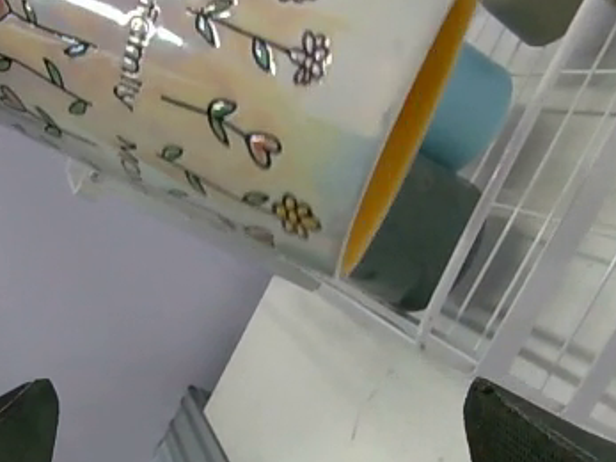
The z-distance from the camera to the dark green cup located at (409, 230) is 392 mm.
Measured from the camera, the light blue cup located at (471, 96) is 434 mm away.
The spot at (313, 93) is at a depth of 137 mm.
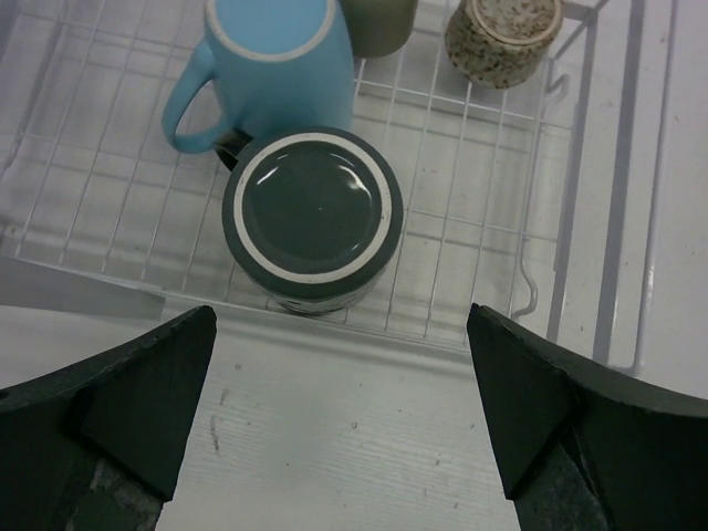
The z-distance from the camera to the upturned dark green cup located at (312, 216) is 196 mm.
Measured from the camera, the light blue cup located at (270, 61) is 188 mm away.
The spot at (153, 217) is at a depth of 322 mm.
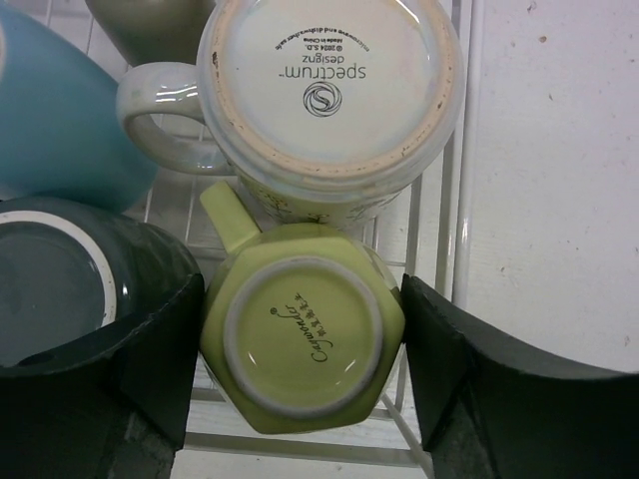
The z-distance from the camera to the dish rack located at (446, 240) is 278 mm.
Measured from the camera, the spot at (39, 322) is 137 mm away.
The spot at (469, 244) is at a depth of 278 mm.
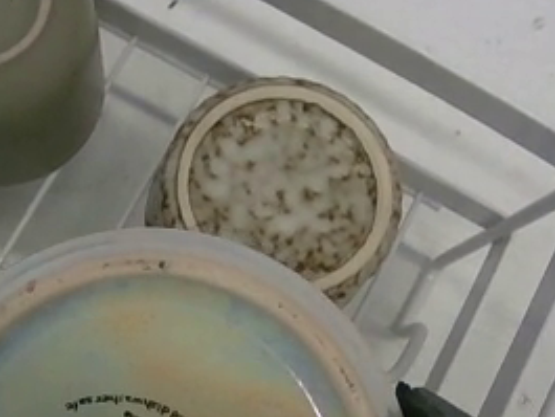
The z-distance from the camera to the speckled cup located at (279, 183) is 222 mm.
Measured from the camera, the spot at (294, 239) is 218 mm away.
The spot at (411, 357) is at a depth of 302 mm.
